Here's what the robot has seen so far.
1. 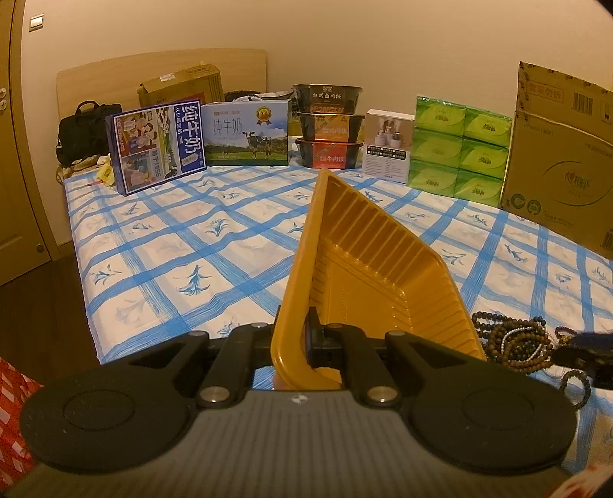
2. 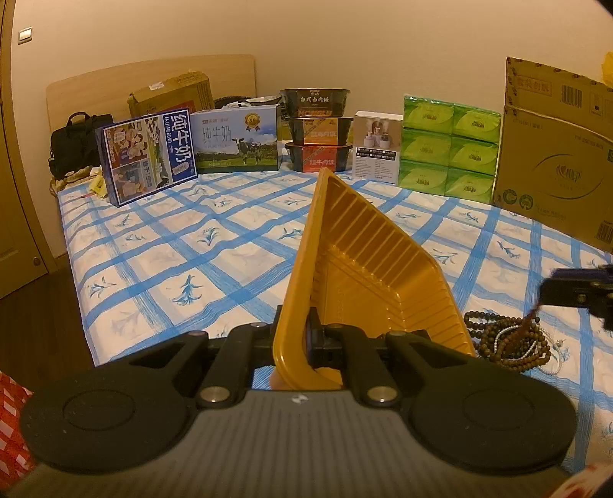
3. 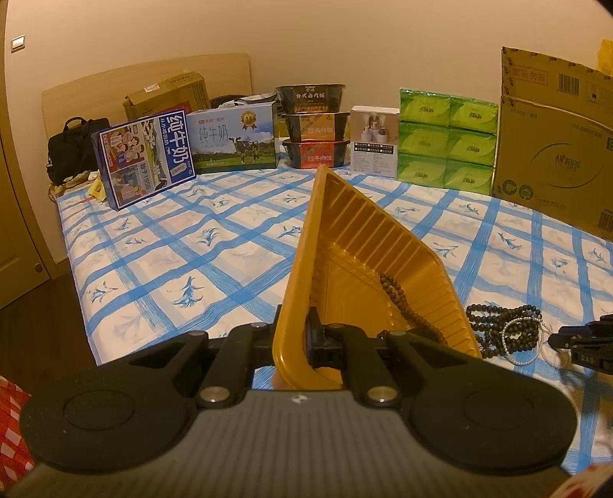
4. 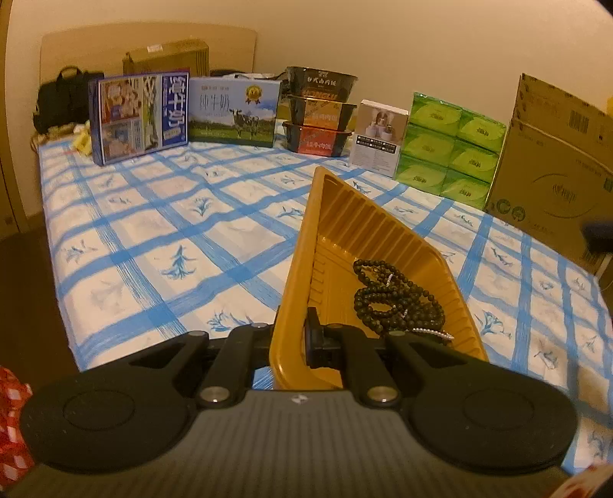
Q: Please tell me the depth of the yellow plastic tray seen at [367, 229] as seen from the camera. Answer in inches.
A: 13
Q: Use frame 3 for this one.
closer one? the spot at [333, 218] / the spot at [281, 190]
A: spot at [333, 218]
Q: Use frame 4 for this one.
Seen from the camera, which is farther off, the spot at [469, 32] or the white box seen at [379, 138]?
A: spot at [469, 32]
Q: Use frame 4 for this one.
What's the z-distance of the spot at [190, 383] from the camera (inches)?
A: 3
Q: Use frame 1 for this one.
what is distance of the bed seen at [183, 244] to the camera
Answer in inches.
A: 18
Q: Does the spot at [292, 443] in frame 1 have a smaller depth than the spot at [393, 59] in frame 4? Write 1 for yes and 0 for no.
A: 1
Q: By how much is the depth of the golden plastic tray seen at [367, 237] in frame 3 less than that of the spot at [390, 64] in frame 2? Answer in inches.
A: 33
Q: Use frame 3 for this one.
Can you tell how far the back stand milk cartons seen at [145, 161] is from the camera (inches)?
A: 27
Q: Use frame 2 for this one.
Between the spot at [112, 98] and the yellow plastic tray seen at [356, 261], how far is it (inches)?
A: 61
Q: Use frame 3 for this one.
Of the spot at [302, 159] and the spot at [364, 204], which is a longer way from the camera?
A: spot at [302, 159]
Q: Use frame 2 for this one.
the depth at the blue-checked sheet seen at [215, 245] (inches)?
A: 19
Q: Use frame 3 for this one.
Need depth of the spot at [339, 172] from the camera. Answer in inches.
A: 31
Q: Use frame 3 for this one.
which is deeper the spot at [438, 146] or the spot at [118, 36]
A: spot at [118, 36]
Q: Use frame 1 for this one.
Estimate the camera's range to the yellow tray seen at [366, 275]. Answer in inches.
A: 14
